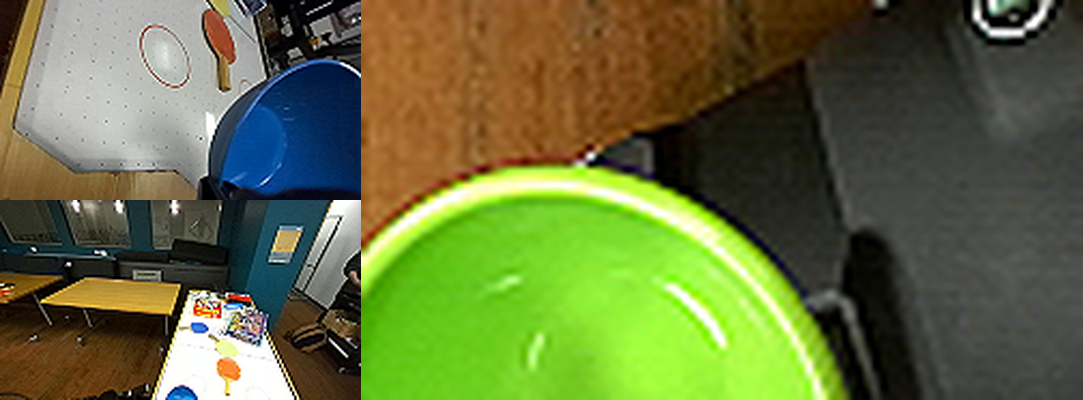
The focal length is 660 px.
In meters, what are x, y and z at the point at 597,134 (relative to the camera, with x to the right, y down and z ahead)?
(-0.201, -0.108, 1.072)

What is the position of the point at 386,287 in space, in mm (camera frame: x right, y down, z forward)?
(-78, 20, 155)

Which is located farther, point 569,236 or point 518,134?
point 518,134

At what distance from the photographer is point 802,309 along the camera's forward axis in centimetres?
15.1

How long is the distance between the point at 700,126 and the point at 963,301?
0.342 meters

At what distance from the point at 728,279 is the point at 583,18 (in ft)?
3.363

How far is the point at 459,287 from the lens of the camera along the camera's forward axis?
16.3cm

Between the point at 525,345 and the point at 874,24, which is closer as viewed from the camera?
the point at 525,345

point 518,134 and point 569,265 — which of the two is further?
point 518,134

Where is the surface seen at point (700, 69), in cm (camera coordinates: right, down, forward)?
(-3.2, -19.4, 96.5)

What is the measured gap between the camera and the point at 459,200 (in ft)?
0.495

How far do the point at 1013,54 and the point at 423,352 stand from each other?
439 millimetres

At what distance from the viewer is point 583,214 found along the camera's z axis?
0.159 metres

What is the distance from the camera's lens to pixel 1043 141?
1.479ft

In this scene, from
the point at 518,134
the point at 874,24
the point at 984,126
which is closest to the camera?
the point at 984,126

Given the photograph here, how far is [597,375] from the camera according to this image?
6.75 inches

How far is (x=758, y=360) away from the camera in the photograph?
0.161 m

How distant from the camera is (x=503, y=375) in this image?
16.9 centimetres

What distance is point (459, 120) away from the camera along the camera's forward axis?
50.31 inches

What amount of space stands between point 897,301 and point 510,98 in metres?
0.918

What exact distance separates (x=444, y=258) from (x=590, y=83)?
0.963m

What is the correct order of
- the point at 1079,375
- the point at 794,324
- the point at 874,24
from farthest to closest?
the point at 874,24 → the point at 1079,375 → the point at 794,324

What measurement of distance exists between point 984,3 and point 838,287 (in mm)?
236
